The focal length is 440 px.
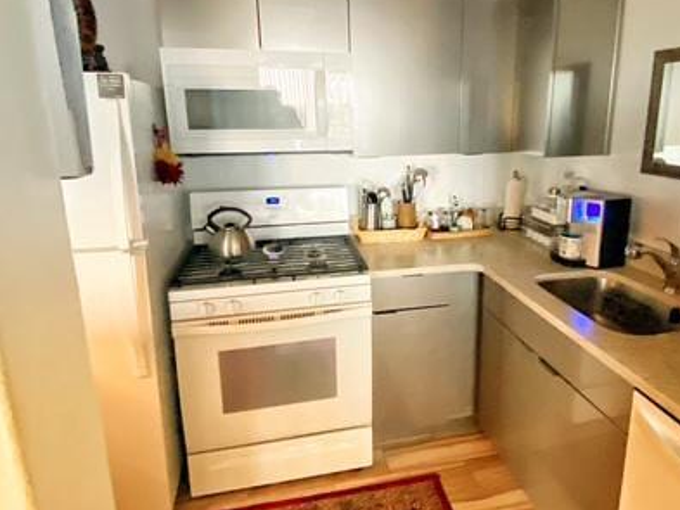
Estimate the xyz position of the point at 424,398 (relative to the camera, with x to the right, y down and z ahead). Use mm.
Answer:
(404, 642, 2072)

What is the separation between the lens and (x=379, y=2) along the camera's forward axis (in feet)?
6.03

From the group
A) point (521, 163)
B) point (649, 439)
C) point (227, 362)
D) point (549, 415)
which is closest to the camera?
point (649, 439)

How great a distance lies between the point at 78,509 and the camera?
53cm

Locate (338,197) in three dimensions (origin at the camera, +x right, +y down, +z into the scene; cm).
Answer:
(1, -31, 227)

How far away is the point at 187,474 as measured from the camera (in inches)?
80.7

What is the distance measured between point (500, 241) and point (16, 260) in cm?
214

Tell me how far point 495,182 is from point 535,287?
101 cm

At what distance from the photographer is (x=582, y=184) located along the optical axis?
203 cm

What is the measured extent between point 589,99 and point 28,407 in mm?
2094

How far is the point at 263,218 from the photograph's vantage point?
7.36ft

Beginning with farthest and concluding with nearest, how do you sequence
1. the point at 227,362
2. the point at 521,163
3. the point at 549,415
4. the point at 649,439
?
the point at 521,163, the point at 227,362, the point at 549,415, the point at 649,439

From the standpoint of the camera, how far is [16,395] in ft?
1.35

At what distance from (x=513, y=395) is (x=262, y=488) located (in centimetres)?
113

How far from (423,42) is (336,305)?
4.05 ft

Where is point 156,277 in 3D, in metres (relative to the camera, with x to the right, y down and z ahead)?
(-0.65, 0.07, 1.71)

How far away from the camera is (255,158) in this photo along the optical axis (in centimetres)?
228

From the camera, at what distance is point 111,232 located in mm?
1532

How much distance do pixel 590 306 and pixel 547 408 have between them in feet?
1.52

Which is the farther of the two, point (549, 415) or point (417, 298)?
point (417, 298)

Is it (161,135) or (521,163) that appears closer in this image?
(161,135)

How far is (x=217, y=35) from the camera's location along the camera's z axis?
1819mm
